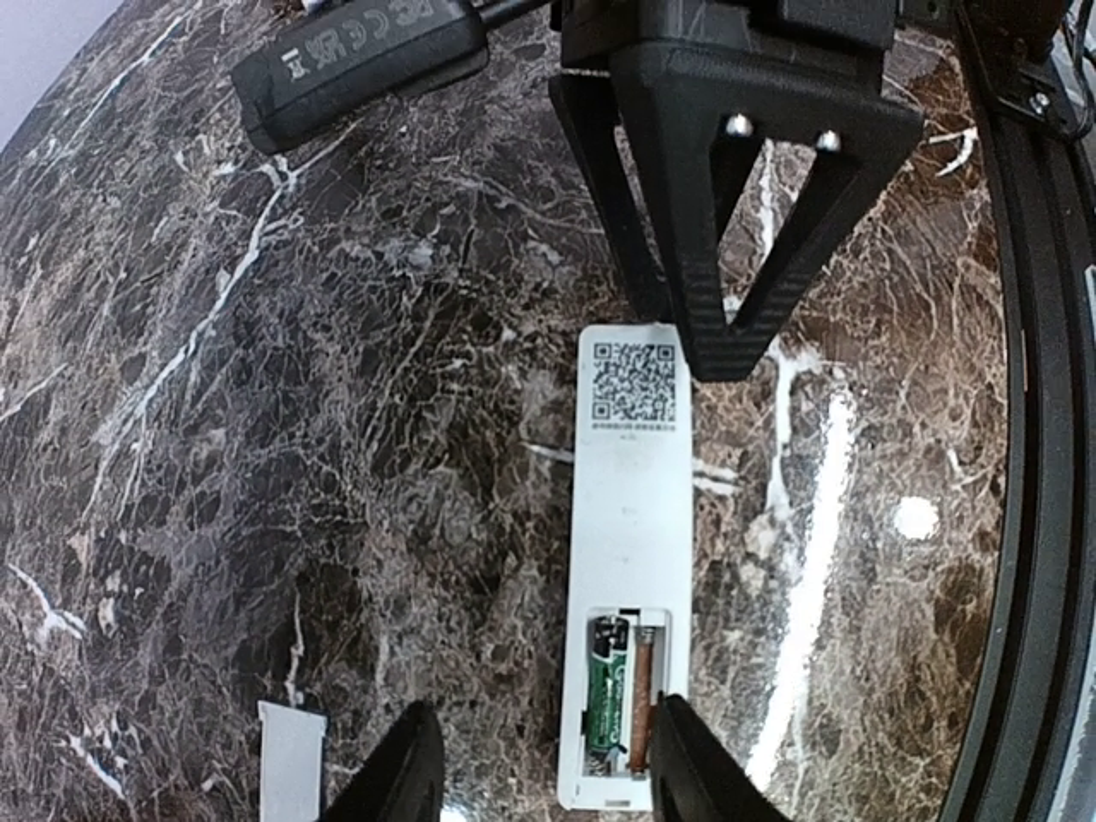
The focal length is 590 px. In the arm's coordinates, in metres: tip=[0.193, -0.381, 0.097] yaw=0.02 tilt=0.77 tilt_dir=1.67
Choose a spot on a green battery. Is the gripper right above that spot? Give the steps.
Green battery: pixel (610, 629)
Going straight down, the gripper lands at: (563, 684)
Gap right in the image ≈ 0.013 m
Gap up in the image ≈ 0.016 m
Image right, in the arm's axes = (cos(yaw), sin(yaw)) = (cos(0.02), sin(0.02)) = (1.000, 0.020)
Image up, in the arm's axes = (-sin(yaw), cos(yaw)) = (-0.020, 1.000)
Move = gap right * image right + gap up * image up = 0.013 * (1.000, 0.020) + 0.016 * (-0.020, 1.000) = (0.013, 0.016) m
New position = tip + move = (0.193, -0.381) + (0.013, 0.016) = (0.206, -0.365) m
Distance to move = sqrt(0.013^2 + 0.016^2) = 0.021 m
Lined up (within 0.02 m)? 0.021 >= 0.02, so no
